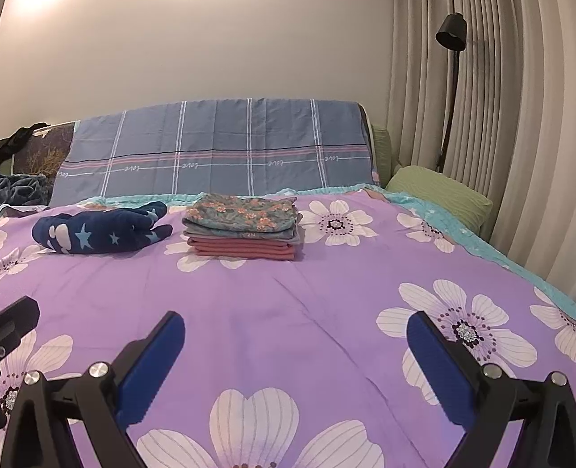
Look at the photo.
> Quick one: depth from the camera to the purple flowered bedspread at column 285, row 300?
The purple flowered bedspread at column 285, row 300 appears at a camera distance of 14.3 in.
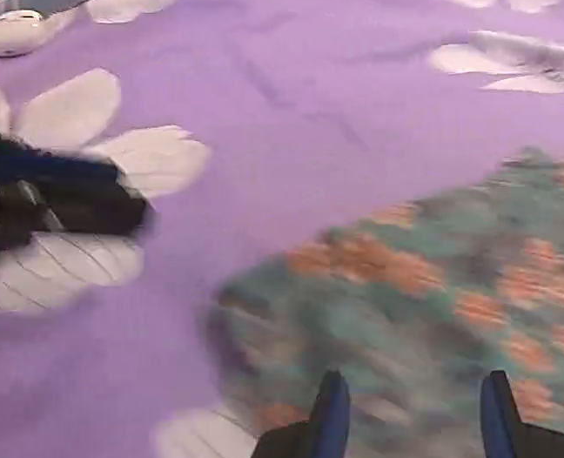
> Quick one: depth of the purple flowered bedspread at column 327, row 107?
The purple flowered bedspread at column 327, row 107 appears at a camera distance of 14.0 in.
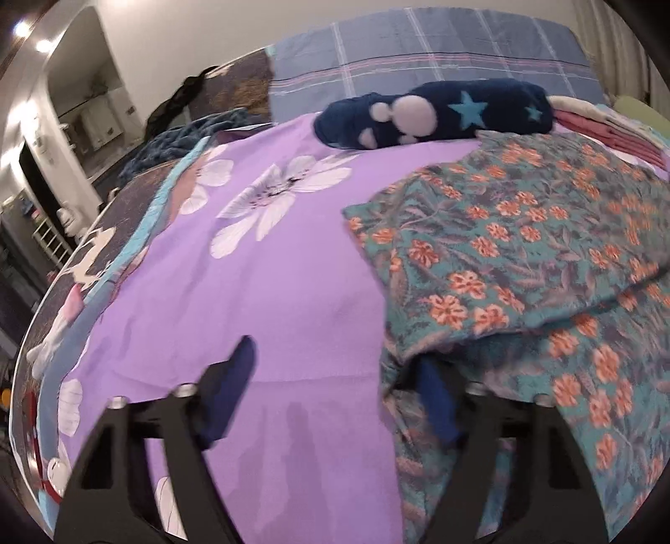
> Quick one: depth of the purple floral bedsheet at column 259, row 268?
The purple floral bedsheet at column 259, row 268 appears at a camera distance of 8.8 in.
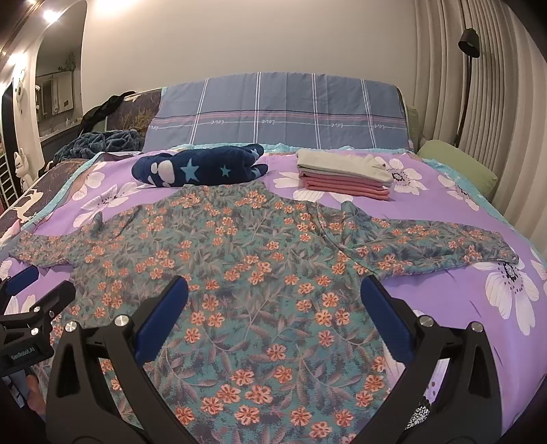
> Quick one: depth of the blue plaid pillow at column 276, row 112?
The blue plaid pillow at column 276, row 112 appears at a camera distance of 38.4 in.
